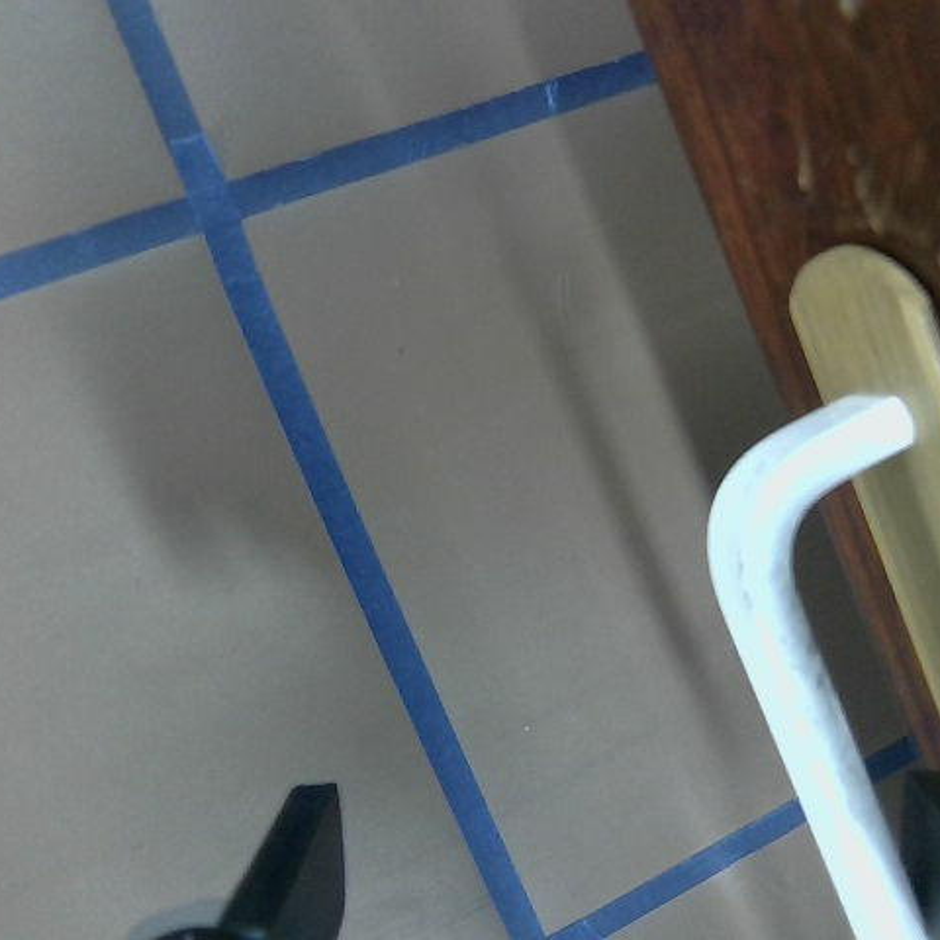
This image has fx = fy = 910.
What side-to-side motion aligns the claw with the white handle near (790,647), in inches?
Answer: It comes to 1.1 in right.
